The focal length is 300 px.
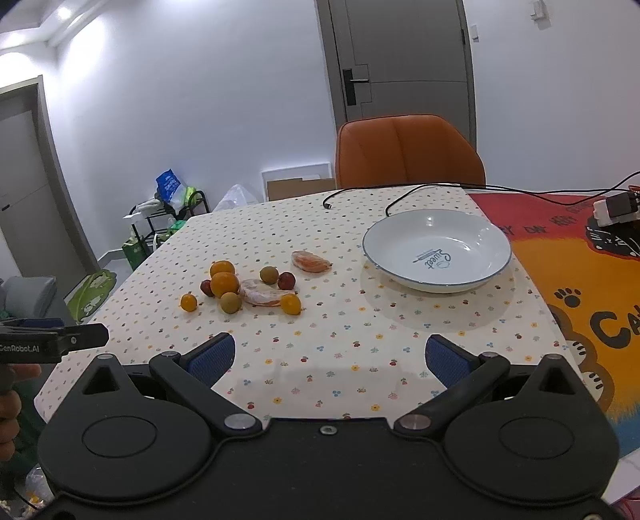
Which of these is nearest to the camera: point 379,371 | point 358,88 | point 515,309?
point 379,371

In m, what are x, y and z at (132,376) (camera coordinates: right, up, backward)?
(-0.060, -0.034, -0.073)

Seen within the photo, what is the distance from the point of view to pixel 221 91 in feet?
5.091

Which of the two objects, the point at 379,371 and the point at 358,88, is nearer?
the point at 379,371

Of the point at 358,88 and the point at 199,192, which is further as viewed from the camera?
the point at 199,192

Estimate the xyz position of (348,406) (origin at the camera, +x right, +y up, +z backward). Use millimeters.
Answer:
(16, -120, -234)

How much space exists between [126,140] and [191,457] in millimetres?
2459

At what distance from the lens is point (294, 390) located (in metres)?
0.255

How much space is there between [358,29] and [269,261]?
5.224 feet

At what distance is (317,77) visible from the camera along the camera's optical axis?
1.490 m

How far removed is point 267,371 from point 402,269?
214 millimetres

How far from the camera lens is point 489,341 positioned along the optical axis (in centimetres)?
26.3

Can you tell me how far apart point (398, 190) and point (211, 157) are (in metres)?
1.577

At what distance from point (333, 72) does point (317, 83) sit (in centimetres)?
11.5

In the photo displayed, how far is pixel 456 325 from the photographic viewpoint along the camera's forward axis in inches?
11.44

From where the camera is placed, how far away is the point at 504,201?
533 millimetres

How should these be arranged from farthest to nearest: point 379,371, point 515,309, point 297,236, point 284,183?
point 284,183
point 297,236
point 515,309
point 379,371

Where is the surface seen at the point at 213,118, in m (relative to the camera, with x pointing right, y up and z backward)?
(-0.738, 0.936, -1.648)

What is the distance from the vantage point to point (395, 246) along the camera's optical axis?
42.2cm

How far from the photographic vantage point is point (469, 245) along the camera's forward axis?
0.396 m

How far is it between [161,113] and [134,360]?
1.977m

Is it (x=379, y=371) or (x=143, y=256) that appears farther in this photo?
(x=143, y=256)

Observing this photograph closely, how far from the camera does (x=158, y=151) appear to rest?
1773 mm
